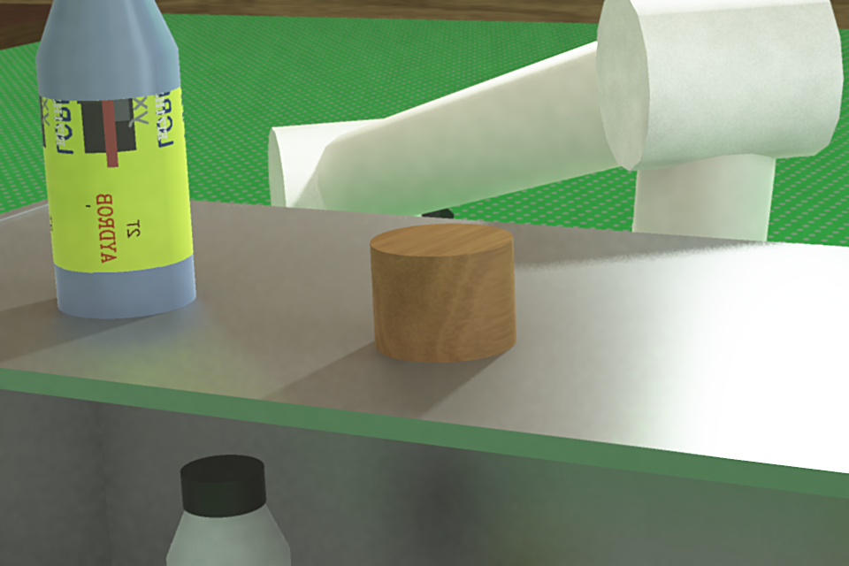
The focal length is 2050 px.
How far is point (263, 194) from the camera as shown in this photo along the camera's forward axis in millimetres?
2657

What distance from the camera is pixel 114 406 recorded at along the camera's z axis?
0.862 m

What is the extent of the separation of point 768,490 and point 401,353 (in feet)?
0.649

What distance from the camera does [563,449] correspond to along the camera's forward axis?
518mm

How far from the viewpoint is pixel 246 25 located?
4408 mm

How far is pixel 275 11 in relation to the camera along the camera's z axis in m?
4.539

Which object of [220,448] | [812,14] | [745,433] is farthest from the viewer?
[220,448]

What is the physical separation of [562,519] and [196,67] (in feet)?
10.220

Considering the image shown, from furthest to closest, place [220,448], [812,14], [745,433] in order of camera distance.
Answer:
[220,448] > [812,14] > [745,433]

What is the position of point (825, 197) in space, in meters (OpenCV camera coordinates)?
(0.488, -0.104, 2.491)

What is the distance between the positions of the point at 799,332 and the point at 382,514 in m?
0.258

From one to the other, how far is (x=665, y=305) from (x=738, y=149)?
0.524ft

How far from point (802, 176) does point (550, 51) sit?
4.121 ft

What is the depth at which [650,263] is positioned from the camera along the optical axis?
688 mm

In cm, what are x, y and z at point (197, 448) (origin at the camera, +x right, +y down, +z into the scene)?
(-9.4, 6.8, 84.6)

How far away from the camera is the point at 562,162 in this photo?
2.890 feet

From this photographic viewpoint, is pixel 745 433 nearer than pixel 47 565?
Yes

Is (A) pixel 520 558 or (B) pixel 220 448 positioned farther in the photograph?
(B) pixel 220 448

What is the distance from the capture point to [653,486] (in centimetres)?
75.1

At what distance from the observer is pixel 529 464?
30.46 inches

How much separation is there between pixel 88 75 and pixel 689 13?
24.3cm

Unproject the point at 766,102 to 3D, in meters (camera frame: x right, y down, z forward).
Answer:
(0.127, -0.067, 0.764)

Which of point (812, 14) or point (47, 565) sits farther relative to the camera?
point (47, 565)
